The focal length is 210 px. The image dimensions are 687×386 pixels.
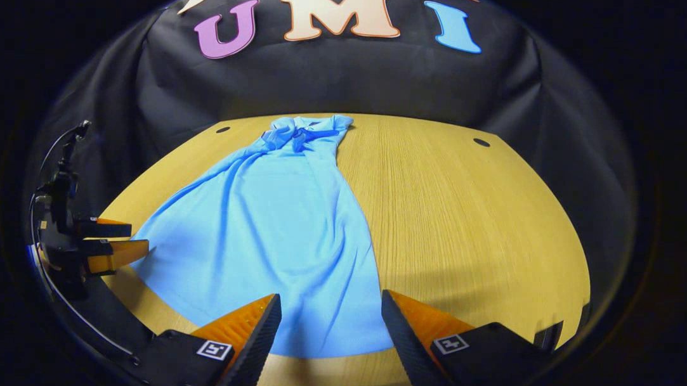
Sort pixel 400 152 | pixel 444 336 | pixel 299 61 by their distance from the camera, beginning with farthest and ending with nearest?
pixel 299 61 > pixel 400 152 > pixel 444 336

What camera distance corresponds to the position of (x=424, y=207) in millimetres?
265

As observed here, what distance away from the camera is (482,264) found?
0.605ft

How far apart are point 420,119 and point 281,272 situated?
0.66m

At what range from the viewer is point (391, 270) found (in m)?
0.19

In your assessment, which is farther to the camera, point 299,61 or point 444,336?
point 299,61

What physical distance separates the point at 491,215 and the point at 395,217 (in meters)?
0.16

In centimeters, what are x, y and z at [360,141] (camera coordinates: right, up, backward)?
(4.0, 13.6, -45.3)

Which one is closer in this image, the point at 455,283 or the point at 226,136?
the point at 455,283

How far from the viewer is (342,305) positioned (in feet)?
0.53

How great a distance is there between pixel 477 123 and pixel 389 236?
65.9 cm

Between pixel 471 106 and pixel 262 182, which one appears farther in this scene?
pixel 471 106

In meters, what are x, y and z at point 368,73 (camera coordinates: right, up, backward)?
(0.085, 0.435, -0.536)

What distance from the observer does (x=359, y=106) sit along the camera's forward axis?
63.2 centimetres

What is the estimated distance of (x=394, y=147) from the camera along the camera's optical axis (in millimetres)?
420

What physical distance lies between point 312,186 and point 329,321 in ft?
0.71

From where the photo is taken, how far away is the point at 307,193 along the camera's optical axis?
11.54 inches

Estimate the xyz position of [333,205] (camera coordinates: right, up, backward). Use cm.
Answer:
(-1.3, -1.8, -26.4)

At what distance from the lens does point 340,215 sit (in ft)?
0.83

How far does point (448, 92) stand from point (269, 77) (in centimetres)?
60.9

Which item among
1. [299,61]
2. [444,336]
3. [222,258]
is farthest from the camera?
[299,61]

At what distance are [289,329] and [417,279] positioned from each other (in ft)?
0.45

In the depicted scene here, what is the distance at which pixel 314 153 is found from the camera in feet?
1.25
